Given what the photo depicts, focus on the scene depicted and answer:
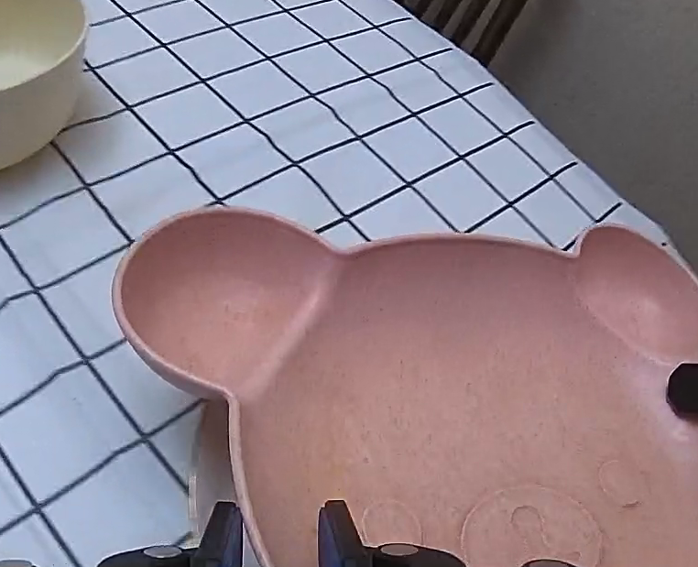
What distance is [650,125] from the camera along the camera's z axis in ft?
3.185

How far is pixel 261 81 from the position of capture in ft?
1.193

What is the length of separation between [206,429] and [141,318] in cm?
6.6

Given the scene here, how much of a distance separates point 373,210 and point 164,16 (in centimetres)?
17.9

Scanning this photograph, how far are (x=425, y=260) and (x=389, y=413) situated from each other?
0.055 metres

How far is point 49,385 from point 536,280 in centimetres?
18.3

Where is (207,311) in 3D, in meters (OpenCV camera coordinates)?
(-0.042, 0.008, 0.202)

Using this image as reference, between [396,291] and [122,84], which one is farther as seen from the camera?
[122,84]

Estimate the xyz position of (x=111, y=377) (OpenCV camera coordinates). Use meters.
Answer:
(-0.087, 0.034, 0.239)

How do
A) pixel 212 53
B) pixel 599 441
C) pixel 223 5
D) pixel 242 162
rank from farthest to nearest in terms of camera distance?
pixel 223 5 → pixel 212 53 → pixel 242 162 → pixel 599 441

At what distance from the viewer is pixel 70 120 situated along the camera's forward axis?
0.308m

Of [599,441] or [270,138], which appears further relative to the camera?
[270,138]

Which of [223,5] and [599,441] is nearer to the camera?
[599,441]

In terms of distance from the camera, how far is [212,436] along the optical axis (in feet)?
0.764

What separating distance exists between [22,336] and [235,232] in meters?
0.098

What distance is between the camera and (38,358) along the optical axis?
234mm

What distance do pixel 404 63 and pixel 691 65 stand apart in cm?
68.0

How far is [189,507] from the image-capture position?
220 millimetres

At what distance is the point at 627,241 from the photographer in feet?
0.861

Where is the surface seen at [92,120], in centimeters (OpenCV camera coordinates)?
(-12.2, -8.2, 31.2)

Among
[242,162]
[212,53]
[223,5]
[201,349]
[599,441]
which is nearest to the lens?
[201,349]

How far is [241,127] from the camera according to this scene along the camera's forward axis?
1.105 ft

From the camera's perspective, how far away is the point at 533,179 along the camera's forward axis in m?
0.387
